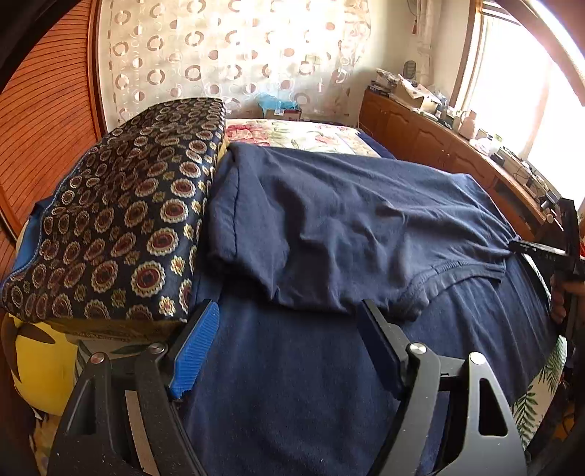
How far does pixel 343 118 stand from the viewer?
182.5 cm

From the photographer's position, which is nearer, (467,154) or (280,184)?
(280,184)

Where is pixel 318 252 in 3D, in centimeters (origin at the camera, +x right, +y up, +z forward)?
(2.4, -0.4, 16.9)

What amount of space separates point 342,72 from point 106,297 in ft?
6.992

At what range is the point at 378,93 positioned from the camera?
60.68 inches

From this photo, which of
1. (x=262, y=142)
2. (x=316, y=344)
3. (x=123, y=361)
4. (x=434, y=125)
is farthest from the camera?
(x=434, y=125)

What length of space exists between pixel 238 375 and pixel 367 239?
14.4 centimetres

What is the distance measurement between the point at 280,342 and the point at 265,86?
193.0cm

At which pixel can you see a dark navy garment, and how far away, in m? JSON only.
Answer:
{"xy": [329, 219], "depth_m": 0.189}

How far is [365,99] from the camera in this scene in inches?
66.94

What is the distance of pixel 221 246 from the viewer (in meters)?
0.115

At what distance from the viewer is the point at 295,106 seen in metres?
1.593

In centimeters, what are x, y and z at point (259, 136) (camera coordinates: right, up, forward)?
(-13.5, 52.7, 98.6)

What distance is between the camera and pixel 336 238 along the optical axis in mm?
177

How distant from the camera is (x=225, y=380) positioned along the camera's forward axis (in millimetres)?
106

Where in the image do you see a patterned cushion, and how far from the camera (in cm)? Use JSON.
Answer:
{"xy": [121, 219], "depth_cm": 9.5}

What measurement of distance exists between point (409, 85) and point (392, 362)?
77.18 inches

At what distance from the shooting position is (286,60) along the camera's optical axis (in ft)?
4.459

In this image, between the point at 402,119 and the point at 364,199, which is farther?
the point at 402,119
